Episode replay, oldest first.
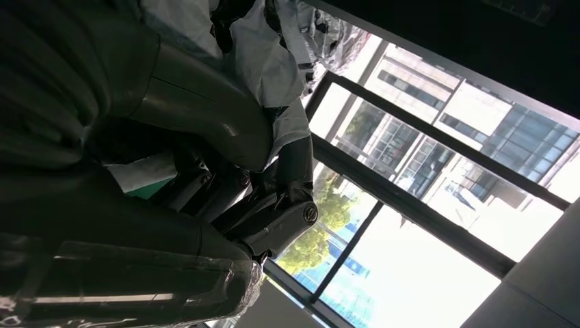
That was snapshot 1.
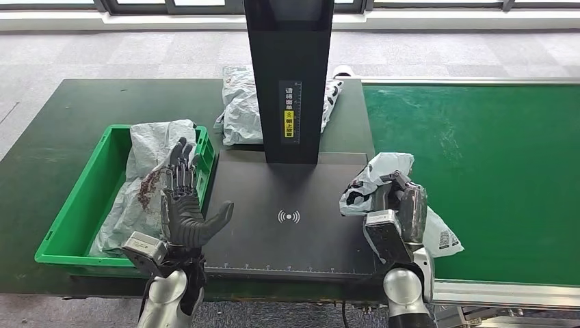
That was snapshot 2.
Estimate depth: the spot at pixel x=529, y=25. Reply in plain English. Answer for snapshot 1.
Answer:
The spot at pixel x=529, y=25 has a depth from the camera of 26.2 cm.
